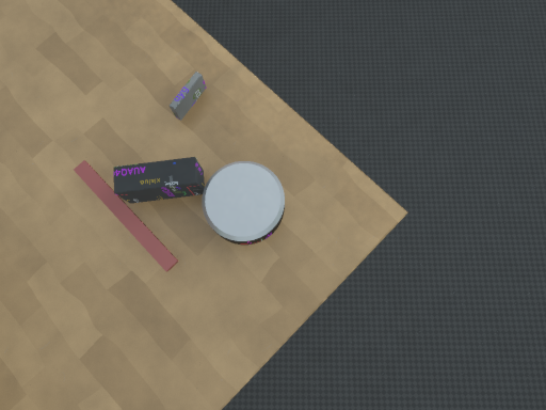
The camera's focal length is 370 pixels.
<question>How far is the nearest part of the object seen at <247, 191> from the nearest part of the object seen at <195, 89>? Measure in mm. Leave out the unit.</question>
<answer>88</answer>
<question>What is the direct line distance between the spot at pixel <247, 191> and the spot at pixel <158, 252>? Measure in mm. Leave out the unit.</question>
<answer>117</answer>
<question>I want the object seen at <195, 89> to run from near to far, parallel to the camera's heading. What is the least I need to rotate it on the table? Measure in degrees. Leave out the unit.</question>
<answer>38</answer>
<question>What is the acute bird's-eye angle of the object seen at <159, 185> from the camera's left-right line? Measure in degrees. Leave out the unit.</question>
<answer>7</answer>
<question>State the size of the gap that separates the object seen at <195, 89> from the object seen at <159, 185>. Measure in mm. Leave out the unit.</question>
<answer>65</answer>
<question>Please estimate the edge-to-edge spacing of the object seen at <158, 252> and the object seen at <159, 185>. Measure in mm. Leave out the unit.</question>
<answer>4</answer>
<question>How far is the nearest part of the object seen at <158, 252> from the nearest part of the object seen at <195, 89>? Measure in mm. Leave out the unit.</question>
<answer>109</answer>
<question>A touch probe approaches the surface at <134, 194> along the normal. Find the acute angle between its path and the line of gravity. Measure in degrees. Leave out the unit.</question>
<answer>88</answer>
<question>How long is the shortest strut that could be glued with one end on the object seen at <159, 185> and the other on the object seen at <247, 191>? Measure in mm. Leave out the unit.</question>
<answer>5</answer>
